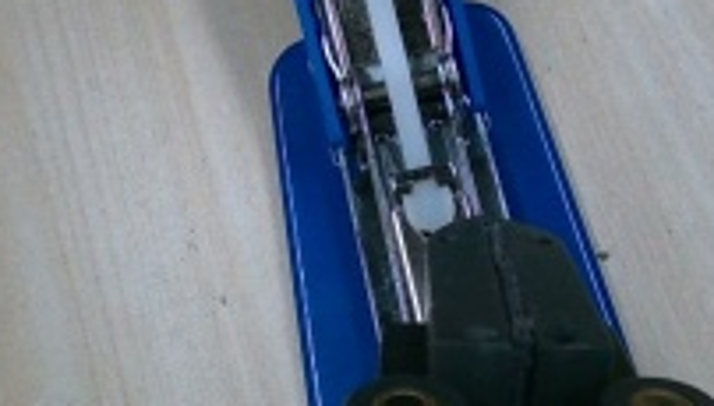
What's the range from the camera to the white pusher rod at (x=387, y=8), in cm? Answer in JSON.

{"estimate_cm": 12.7}

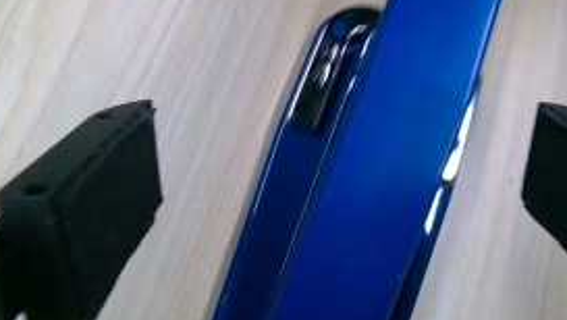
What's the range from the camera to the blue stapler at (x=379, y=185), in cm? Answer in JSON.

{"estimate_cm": 9.1}

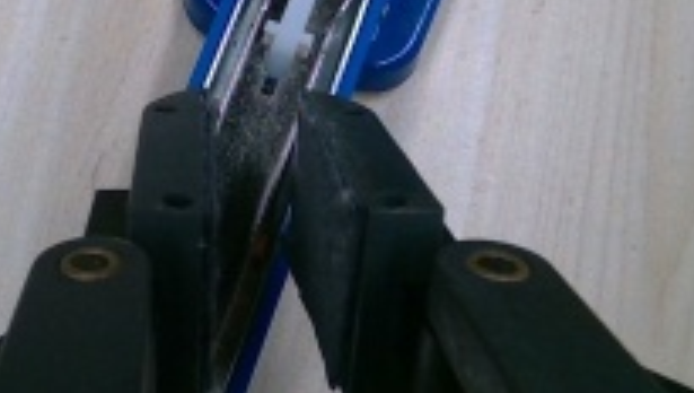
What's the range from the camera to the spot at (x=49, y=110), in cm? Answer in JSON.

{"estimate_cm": 14.0}

